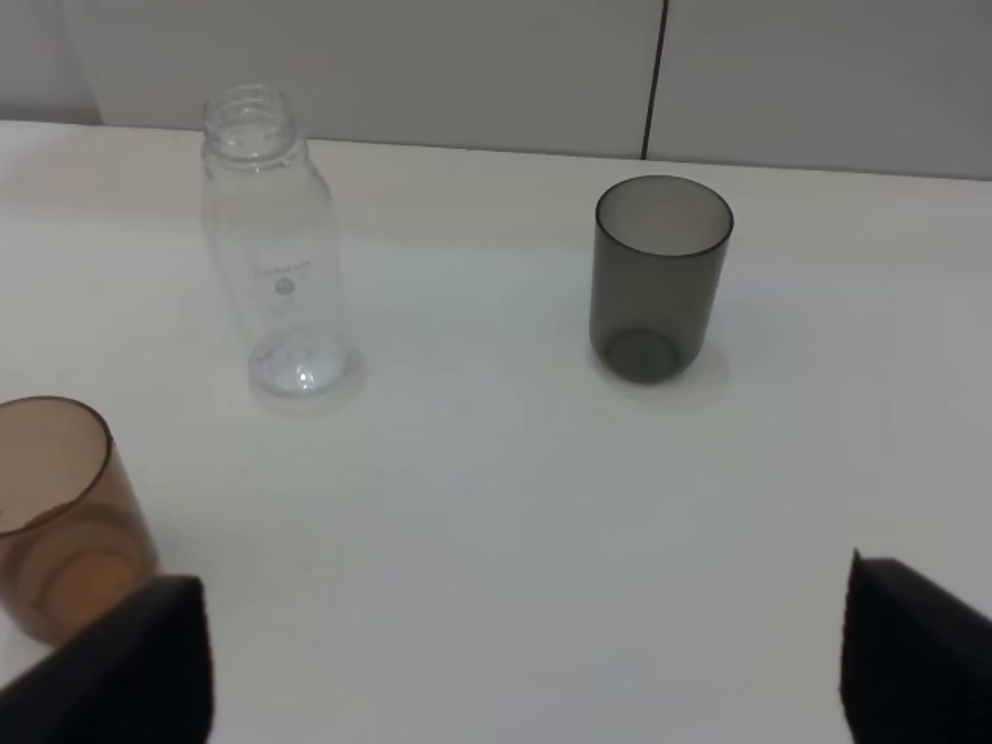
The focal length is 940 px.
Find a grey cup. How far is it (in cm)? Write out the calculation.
Location: (659, 276)
Edge pixels: (655, 384), (667, 175)
Size in pixels = sqrt((667 - 655)**2 + (384 - 175)**2) = 209 px
True size ~ 11.6 cm
Depth = focal length * true size / size in pixels = 940 * 11.6 / 209 = 52.2 cm
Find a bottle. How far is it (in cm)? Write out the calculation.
Location: (278, 248)
Edge pixels: (209, 248), (335, 233)
Size in pixels = sqrt((335 - 209)**2 + (248 - 233)**2) = 127 px
True size ~ 6.0 cm
Depth = focal length * true size / size in pixels = 940 * 6.0 / 127 = 44.4 cm
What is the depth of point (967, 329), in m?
0.575
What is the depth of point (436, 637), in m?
0.423
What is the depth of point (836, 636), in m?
0.427
